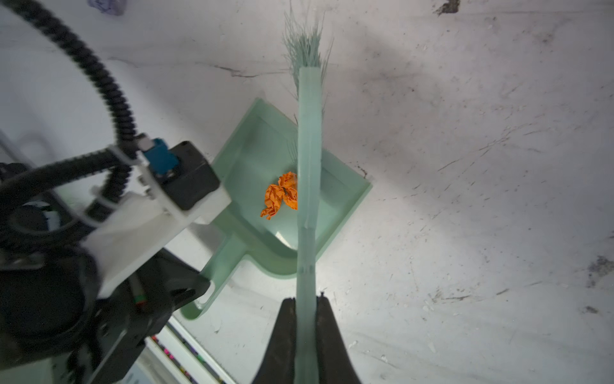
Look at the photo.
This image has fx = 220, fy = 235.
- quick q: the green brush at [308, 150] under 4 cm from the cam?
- No
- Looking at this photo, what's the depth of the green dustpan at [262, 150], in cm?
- 23.6 cm
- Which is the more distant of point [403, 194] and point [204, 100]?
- Point [204, 100]
